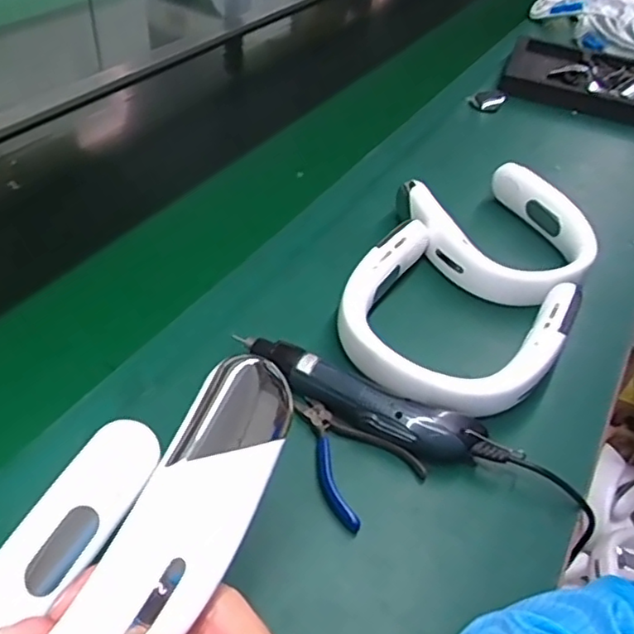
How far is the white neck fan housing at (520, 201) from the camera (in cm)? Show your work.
Edges: (401, 219), (586, 219)
True size parallel to the image plane ~ 21.2 cm
Size in the image = 586 - 401 = 185 px
Focal length ~ 620 px
Distance = focal length * true size / size in the image = 620 * 21.2 / 185 = 71.0 cm
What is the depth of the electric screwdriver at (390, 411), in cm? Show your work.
Edges: (235, 339), (524, 458)
True size parallel to the image plane ~ 25.9 cm
Size in the image = sqrt((524 - 235)**2 + (458 - 339)**2) = 313 px
Distance = focal length * true size / size in the image = 620 * 25.9 / 313 = 51.3 cm
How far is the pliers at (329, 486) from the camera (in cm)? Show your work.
Edges: (295, 400), (425, 478)
True size parallel to the image plane ~ 12.0 cm
Size in the image = sqrt((425 - 295)**2 + (478 - 400)**2) = 152 px
Distance = focal length * true size / size in the image = 620 * 12.0 / 152 = 48.9 cm
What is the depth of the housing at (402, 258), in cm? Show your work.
Edges: (345, 284), (550, 367)
True size parallel to the image plane ~ 20.5 cm
Size in the image = sqrt((550 - 345)**2 + (367 - 284)**2) = 221 px
Distance = focal length * true size / size in the image = 620 * 20.5 / 221 = 57.5 cm
